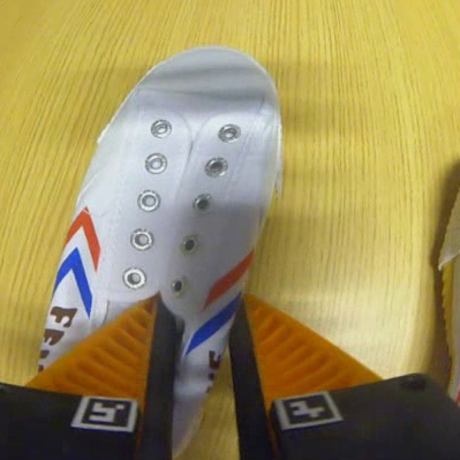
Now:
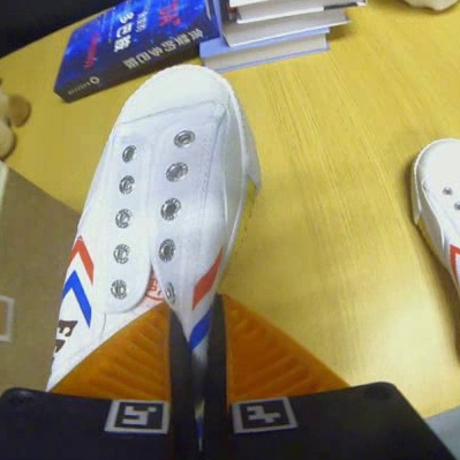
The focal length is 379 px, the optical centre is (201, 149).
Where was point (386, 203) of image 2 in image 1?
[400, 214]
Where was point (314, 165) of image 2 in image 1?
[302, 109]
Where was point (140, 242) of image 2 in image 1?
moved
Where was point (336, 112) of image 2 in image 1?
[365, 45]
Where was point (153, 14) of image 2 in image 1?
out of view
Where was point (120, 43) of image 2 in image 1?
out of view
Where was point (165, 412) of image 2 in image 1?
on the gripper
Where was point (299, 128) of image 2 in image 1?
[300, 49]
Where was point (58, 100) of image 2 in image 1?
out of view
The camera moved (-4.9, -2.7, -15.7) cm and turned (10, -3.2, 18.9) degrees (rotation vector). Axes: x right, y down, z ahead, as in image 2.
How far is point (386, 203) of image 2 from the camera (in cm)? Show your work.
In image 1: (400, 214)
Lens distortion: too large to triangulate
Depth by eye ≈ 31.5 cm
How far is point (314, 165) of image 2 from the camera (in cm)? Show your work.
In image 1: (302, 109)
Lens distortion: too large to triangulate
Depth by eye ≈ 36.5 cm
